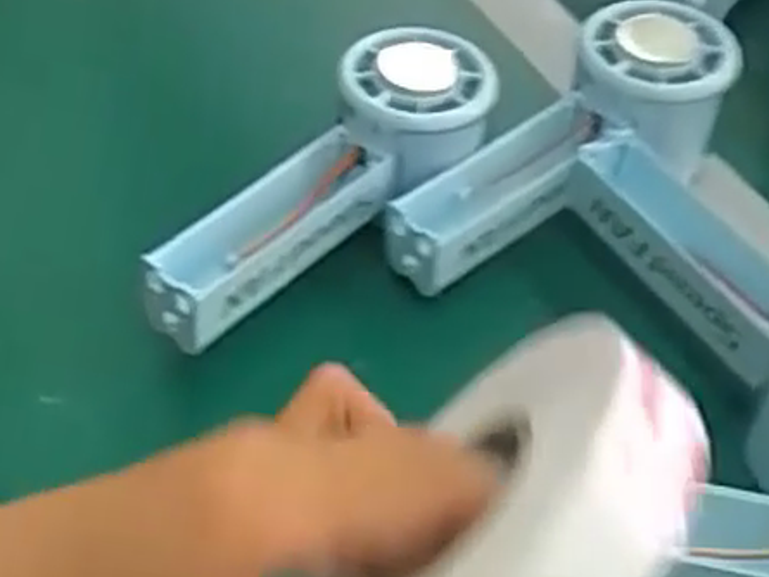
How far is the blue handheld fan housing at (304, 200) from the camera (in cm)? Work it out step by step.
Endpoints: (144, 304), (485, 51)
Real size ≈ 15.1 cm
Apparent size = √((485 − 144)² + (304 − 51)²) = 425 px
Focal length ≈ 1160 px
Depth = focal length × real size ÷ apparent size = 1160 × 15.1 ÷ 425 = 41.2 cm
